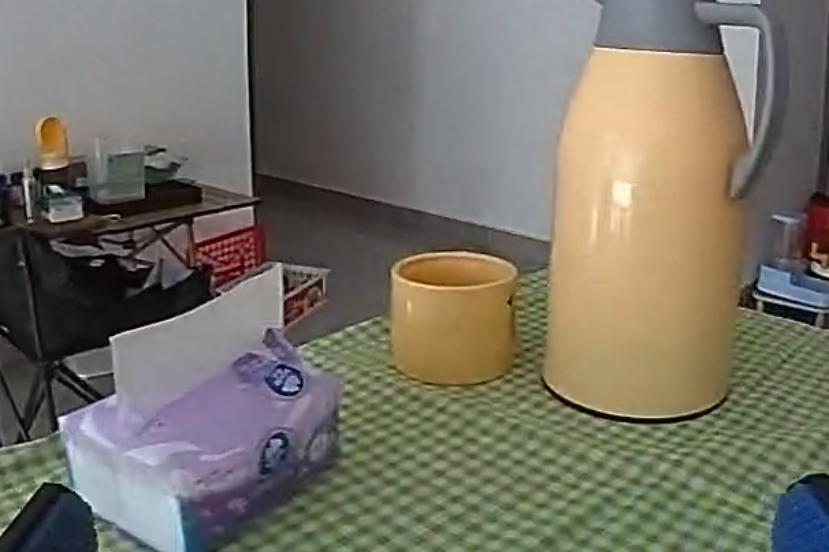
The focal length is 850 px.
Question: To remove the part of the purple tissue box near <203, 450> from the shot by discarding one half, right or left, which half goes?
Answer: left

Question: If the camera photo were rotated 360 degrees, which side of the tall yellow thermos jug would the yellow cup appear on: right or left?
Answer: left

Question: To tow the tall yellow thermos jug toward the nearer side edge of the picture, do you pull it left?
Answer: no

Question: If the goal is to get the purple tissue box near <203, 450> nearer the photo's vertical midline, should I tap its left or right side?
Answer: left

